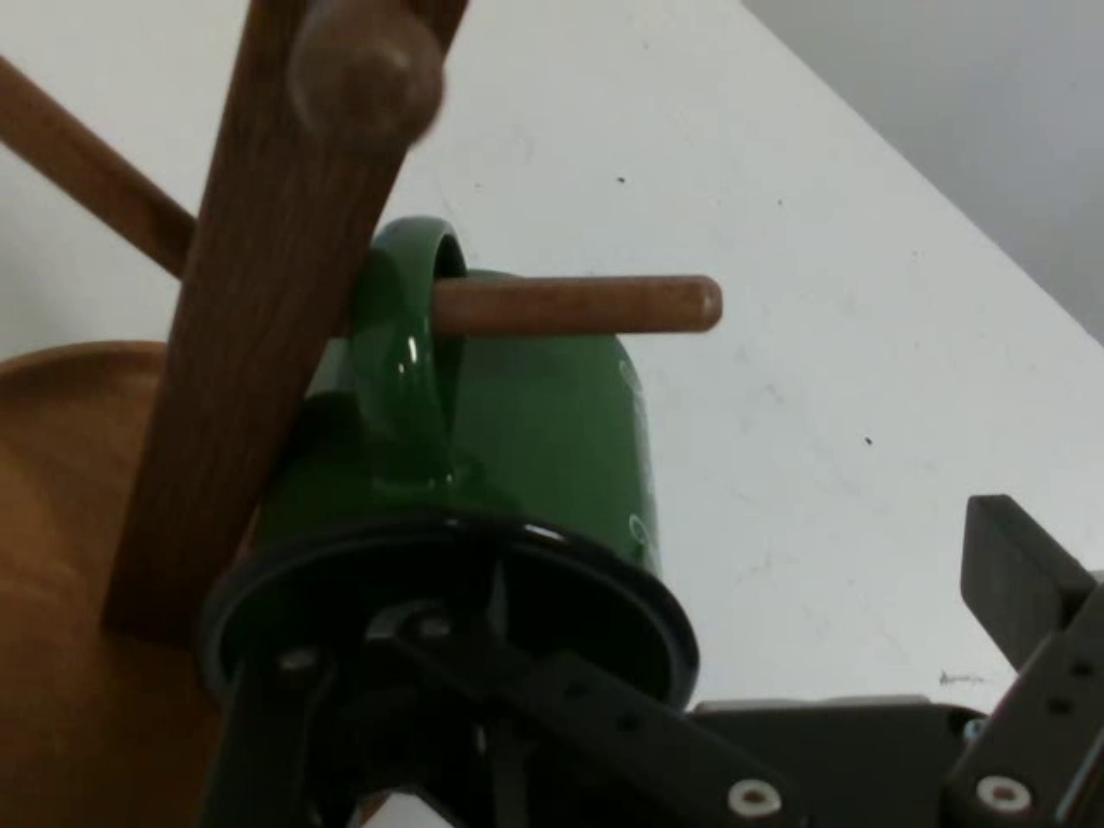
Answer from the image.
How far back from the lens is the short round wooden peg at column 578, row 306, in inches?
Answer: Estimated at 6.3 in.
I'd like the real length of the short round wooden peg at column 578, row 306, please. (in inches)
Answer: Approximately 1.7 in.
